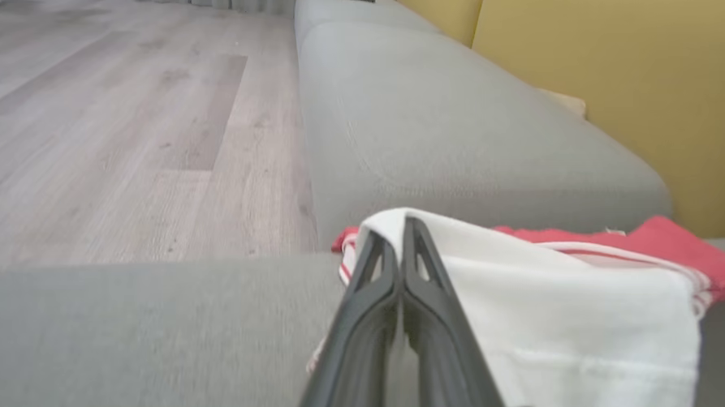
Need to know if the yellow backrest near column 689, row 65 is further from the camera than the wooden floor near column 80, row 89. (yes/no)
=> No
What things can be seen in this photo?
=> A grey and yellow sofa, a white and red piece of fabric, a wood-look floor and the gripper's jaws are in view.
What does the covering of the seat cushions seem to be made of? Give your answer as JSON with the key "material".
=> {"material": "fabric"}
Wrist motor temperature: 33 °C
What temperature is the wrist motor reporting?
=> The wrist motor is reporting 33 °C.
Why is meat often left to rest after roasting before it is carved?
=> Resting helps the meat hold on to its juices, so less runs out when it is cut.
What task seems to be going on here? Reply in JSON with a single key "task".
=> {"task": "picking up or folding a piece of cloth"}
